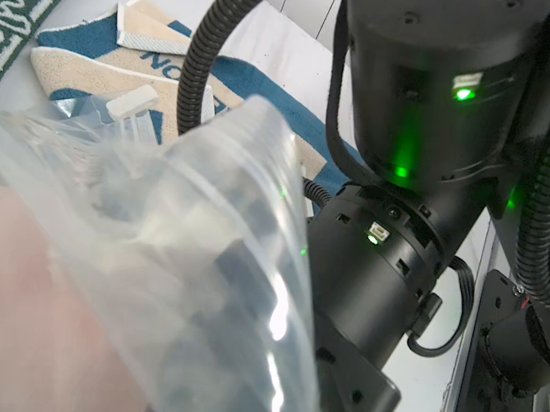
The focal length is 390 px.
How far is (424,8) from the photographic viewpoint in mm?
93

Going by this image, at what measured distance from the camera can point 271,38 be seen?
0.55m

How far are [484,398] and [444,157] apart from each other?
344 millimetres

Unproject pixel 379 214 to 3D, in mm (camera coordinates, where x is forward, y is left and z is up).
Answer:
(146, -40, -2)

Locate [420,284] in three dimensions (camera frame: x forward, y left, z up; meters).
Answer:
(0.142, -0.053, -0.026)

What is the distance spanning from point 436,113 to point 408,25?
24mm

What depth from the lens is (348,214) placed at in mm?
149

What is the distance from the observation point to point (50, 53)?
0.36 metres

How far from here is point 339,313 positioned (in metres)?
0.13

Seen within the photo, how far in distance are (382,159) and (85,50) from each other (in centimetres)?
37.8

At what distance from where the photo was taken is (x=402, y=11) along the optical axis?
0.309 ft

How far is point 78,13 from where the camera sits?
43.0 centimetres

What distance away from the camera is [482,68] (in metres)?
0.09

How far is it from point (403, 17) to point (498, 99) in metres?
0.03

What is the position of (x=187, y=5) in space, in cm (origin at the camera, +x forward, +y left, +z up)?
(51.5, 11.9, 26.0)

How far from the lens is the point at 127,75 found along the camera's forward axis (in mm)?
401
